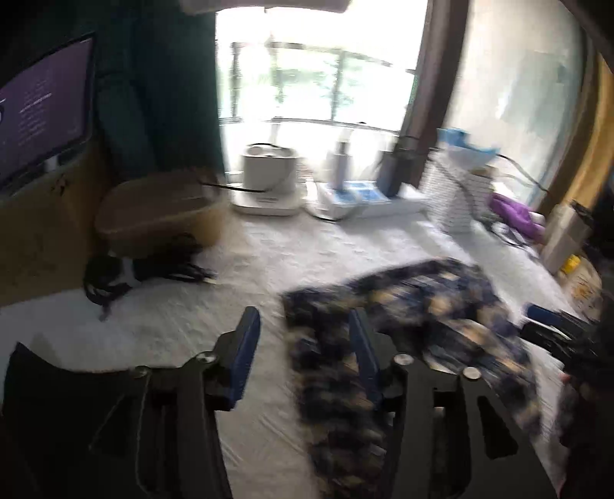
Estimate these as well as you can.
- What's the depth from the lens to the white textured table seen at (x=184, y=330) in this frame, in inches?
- 7.3 in
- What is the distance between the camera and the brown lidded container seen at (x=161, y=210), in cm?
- 21.3 cm
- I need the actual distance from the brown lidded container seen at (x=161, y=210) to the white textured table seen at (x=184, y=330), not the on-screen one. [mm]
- 125 mm
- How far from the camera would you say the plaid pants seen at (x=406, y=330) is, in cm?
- 17.3 cm
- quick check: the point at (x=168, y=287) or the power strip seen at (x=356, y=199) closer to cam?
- the point at (x=168, y=287)
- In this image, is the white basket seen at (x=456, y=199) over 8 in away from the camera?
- yes
